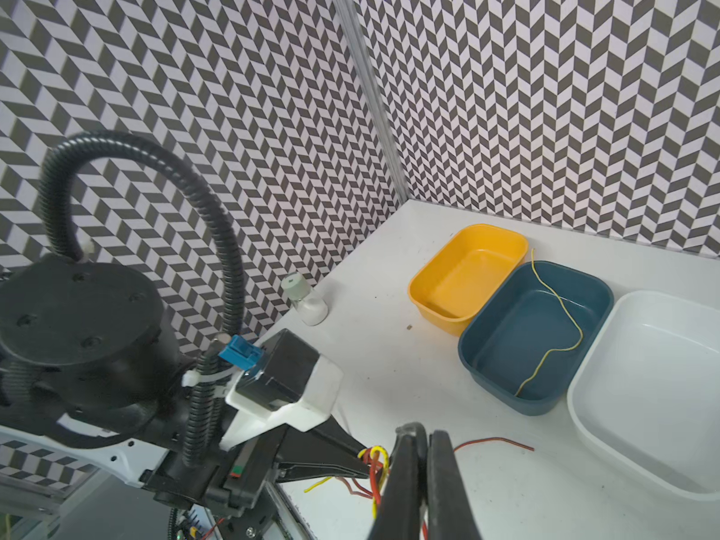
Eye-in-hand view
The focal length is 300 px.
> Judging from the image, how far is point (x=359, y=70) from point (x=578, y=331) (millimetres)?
781
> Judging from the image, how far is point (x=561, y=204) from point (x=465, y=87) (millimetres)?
316
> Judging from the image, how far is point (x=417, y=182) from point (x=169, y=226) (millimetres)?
651
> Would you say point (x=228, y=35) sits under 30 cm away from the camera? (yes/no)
no
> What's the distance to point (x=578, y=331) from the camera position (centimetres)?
46.2
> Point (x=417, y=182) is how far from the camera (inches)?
37.0
